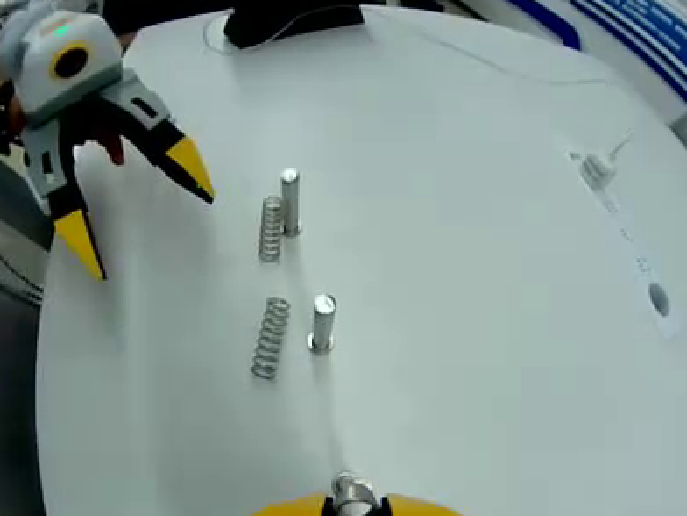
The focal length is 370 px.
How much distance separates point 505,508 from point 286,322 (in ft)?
0.641

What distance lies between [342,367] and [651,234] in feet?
1.432

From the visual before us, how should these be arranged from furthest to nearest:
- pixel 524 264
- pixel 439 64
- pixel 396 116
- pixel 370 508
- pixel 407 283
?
pixel 439 64, pixel 396 116, pixel 524 264, pixel 407 283, pixel 370 508

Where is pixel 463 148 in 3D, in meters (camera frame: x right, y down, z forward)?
(0.126, -0.121, 0.372)

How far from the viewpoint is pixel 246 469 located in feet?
0.616

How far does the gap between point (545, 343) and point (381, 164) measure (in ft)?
0.701

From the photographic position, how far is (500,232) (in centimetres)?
31.1

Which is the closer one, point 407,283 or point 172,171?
point 172,171

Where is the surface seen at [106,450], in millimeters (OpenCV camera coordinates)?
(-158, 116, 180)

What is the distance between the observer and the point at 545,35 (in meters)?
2.122

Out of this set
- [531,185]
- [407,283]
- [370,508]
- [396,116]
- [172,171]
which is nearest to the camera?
[370,508]

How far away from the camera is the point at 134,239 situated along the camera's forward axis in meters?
0.269

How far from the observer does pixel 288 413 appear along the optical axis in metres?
0.210

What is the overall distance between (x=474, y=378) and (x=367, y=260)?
0.380ft

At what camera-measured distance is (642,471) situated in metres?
0.198

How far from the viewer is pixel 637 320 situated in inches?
11.09

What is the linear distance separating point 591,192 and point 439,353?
0.311 m

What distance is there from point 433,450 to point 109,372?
0.225 m

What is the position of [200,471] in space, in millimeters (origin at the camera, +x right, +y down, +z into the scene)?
(-89, 124, 183)

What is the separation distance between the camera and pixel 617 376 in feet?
0.805

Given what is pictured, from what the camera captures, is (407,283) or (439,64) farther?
(439,64)

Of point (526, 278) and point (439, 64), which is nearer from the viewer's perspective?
point (526, 278)

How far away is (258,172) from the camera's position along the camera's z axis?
31.8 centimetres
